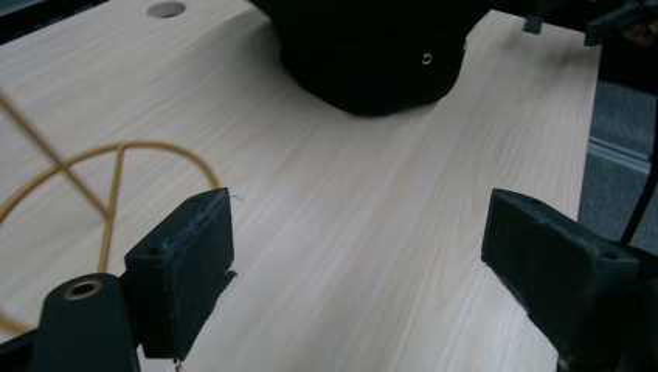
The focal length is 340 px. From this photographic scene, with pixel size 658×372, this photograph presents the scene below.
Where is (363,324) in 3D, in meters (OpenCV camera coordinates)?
(0.021, 0.085, 0.205)

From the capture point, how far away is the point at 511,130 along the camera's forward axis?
317 mm

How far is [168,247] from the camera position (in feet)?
0.220

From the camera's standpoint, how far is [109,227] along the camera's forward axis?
24.1cm

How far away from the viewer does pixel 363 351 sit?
0.196 meters

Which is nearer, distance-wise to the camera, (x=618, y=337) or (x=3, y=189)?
(x=618, y=337)

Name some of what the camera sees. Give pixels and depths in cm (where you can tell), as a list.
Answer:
- wire ring (109, 177)
- hat (373, 53): 27.7 cm

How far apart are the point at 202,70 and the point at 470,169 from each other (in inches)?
11.38

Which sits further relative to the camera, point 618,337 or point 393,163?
point 393,163

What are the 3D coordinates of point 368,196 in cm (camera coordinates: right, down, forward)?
(3.1, 0.8, 26.5)

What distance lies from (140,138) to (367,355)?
25.5 centimetres

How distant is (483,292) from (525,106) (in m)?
0.217

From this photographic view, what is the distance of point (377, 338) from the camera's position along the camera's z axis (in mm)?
200

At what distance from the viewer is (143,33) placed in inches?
15.92

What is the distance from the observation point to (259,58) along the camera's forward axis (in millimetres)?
379

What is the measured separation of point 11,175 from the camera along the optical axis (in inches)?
10.42

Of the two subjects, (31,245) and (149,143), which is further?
(149,143)

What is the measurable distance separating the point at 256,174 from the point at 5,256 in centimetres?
17.6
